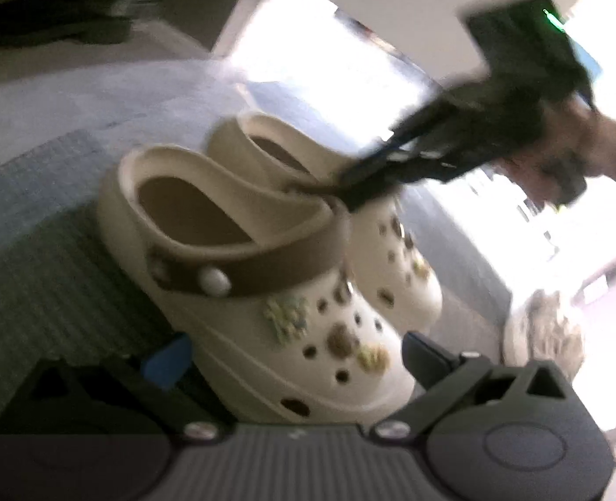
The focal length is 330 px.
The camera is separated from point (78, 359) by 14.9 cm.
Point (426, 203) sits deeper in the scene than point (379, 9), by 20.4 cm.
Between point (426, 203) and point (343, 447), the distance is 56.1 cm.
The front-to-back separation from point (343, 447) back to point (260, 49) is 45.2 cm.
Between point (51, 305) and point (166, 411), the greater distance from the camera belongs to point (51, 305).
